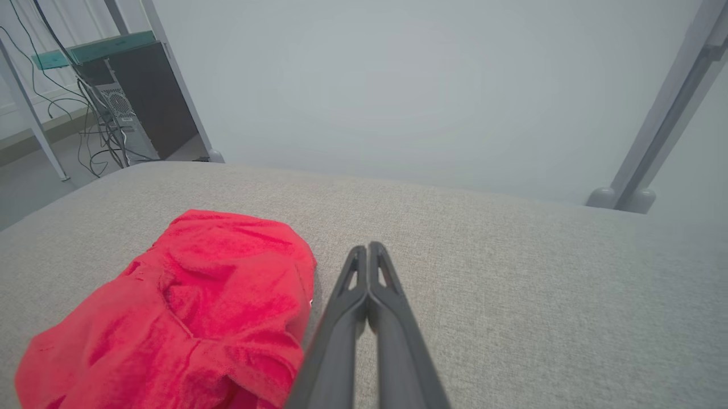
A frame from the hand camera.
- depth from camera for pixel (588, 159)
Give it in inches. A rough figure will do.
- Pixel (588, 159) is at a depth of 20in.
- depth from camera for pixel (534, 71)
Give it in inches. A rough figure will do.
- Pixel (534, 71) is at a depth of 18in.
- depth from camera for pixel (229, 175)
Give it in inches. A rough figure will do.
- Pixel (229, 175) is at a depth of 15in.
